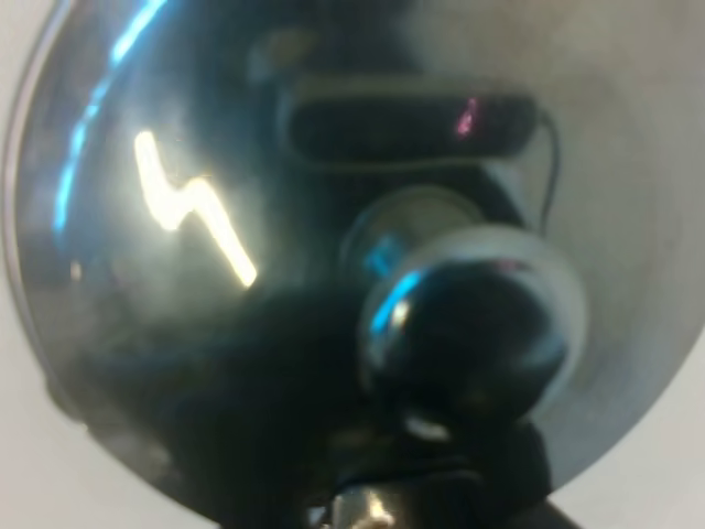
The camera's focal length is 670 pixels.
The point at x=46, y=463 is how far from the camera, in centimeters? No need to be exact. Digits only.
25
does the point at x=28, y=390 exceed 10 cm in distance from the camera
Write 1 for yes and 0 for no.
1
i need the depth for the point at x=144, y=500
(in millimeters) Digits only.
268
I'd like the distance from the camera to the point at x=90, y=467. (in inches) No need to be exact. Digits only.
10
